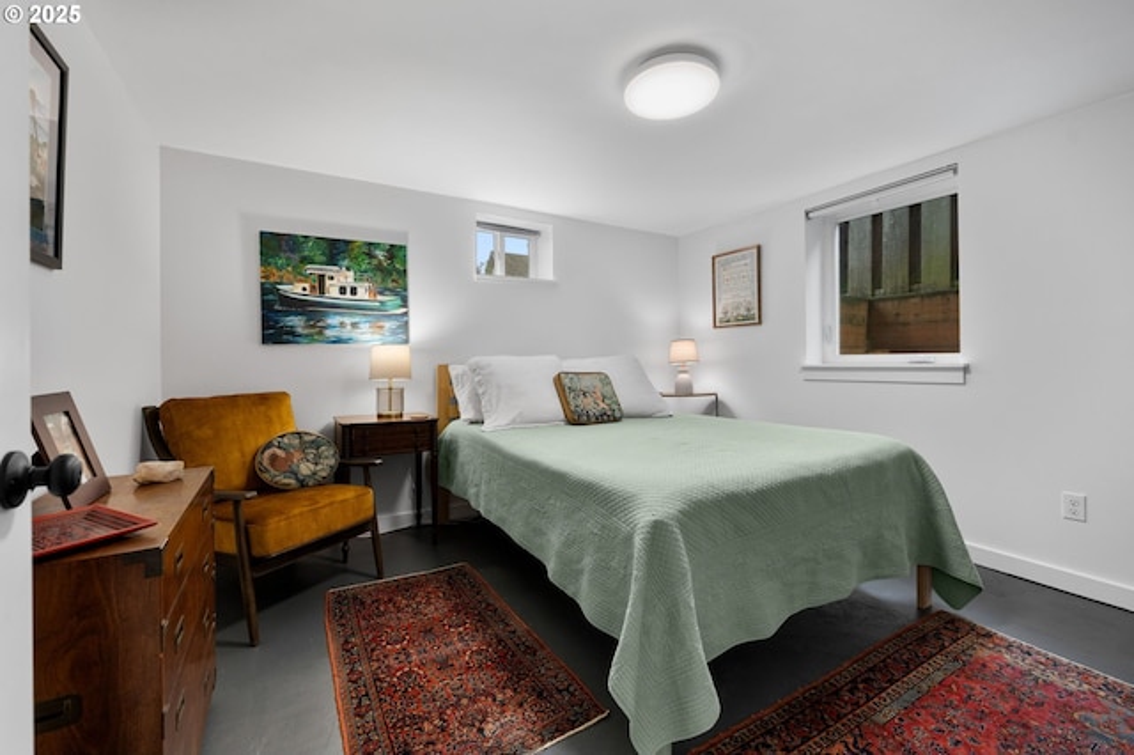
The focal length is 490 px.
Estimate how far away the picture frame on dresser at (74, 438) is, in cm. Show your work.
Edge pixels: (42, 393), (91, 504)
True span ≈ 32.5 cm
Span in the image = √((91 − 42)² + (504 − 393)²) = 121 px
Distance = focal length × true span / span in the image = 490 × 32.5 / 121 = 131.6 cm
